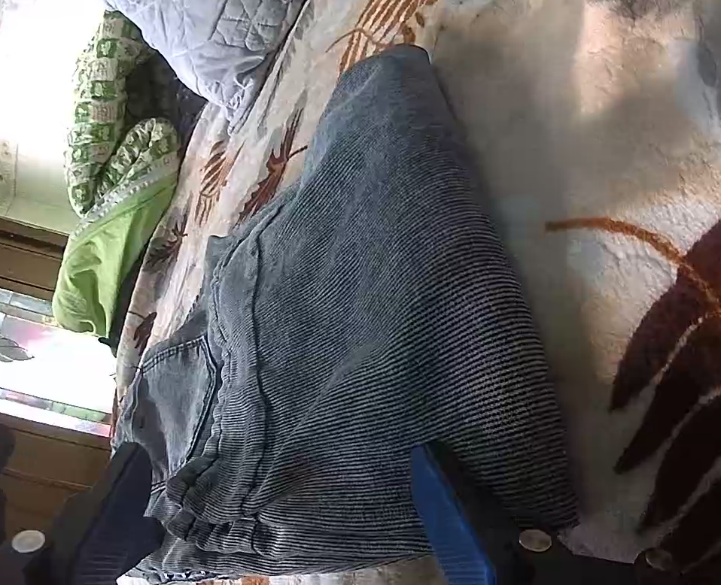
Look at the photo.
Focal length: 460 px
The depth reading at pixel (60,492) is 0.866 meters.
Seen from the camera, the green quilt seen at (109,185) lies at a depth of 0.696 meters.
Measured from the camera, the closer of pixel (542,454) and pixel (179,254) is pixel (542,454).
